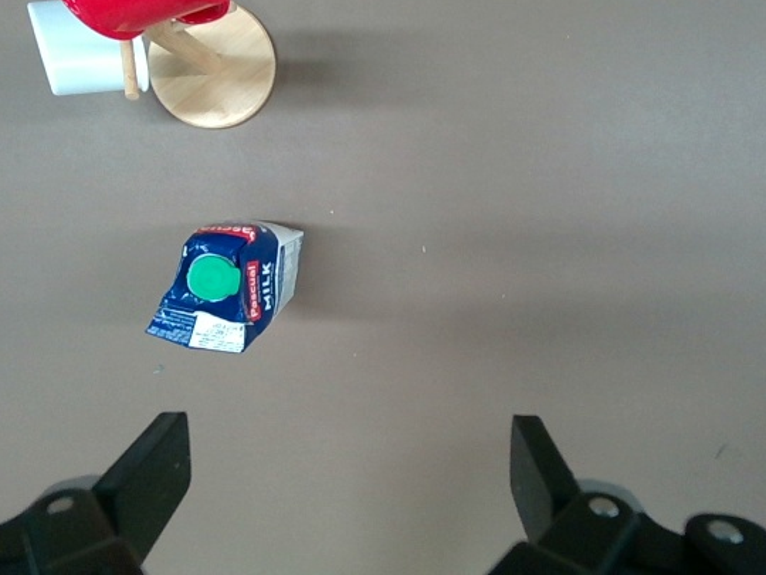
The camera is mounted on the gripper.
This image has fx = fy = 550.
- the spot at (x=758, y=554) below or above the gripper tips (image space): below
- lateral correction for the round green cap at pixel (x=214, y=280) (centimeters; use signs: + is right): -11
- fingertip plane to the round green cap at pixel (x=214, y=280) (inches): 9
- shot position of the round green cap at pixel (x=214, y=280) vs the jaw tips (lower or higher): higher
